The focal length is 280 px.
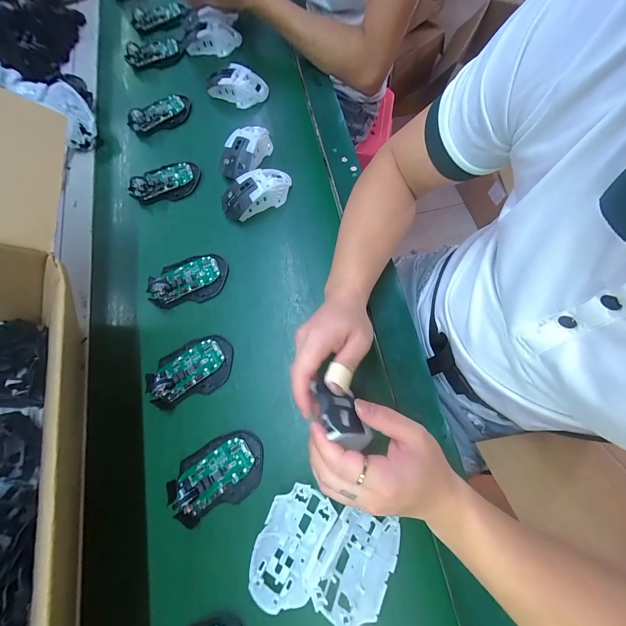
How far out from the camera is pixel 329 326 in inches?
11.23

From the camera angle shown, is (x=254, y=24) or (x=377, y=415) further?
(x=254, y=24)

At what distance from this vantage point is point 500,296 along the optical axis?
29.9 centimetres

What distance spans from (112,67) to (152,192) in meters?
0.36

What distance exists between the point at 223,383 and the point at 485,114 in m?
0.40

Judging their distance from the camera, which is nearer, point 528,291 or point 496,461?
point 528,291

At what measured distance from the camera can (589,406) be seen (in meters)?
0.23

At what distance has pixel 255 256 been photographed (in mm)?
436

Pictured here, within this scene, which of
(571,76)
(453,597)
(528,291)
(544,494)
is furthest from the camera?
(544,494)

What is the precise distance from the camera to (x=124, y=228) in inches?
22.27

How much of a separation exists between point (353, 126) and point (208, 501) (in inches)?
33.34

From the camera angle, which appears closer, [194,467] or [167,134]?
[194,467]

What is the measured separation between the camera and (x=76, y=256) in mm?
499

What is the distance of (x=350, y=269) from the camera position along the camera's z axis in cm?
32.9

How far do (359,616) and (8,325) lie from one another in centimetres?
52.6

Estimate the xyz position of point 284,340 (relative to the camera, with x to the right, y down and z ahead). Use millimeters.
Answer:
(-39, 38, 387)

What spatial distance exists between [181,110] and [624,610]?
811 mm

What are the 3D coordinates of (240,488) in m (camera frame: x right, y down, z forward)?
(-0.086, 0.209, 0.335)

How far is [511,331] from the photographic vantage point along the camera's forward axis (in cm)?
29.0

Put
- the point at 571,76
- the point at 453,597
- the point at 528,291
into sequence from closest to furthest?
the point at 571,76, the point at 528,291, the point at 453,597

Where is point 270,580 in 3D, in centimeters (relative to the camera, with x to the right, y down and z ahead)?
(-4.4, 27.9, 29.3)

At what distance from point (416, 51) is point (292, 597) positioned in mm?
1704

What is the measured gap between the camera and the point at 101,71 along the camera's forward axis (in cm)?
58.2
